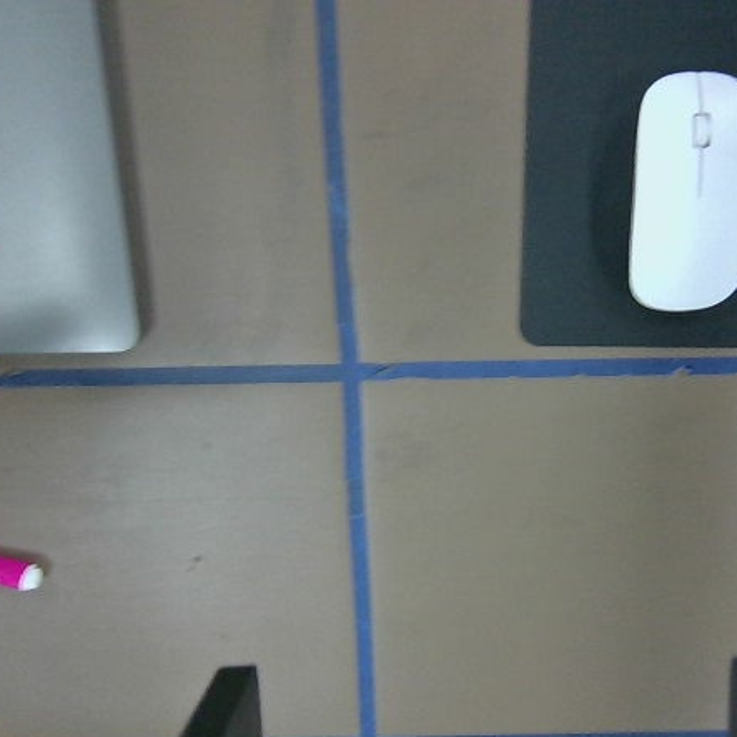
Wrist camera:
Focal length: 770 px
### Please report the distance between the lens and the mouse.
361 mm from the camera.

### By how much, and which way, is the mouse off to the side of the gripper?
Close to 111 mm right.

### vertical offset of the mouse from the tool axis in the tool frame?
Just 143 mm up.

